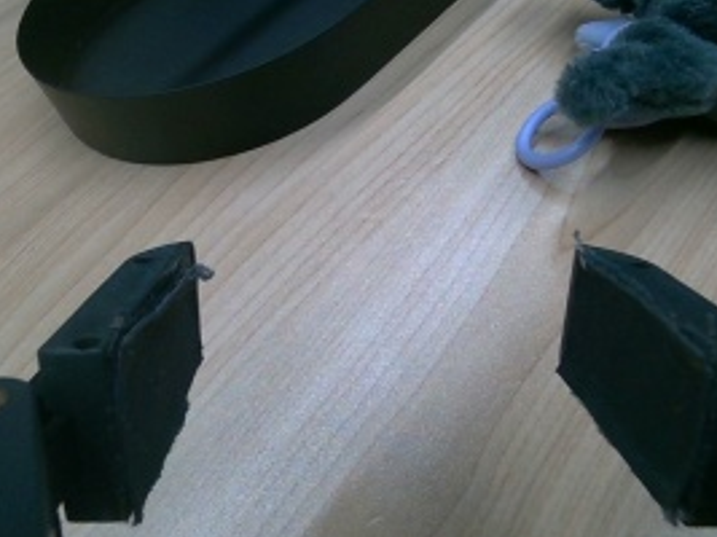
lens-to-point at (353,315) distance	15.7 cm
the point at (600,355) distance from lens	8.9 cm
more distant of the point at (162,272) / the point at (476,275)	The point at (476,275)
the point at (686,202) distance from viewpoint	16.1 cm
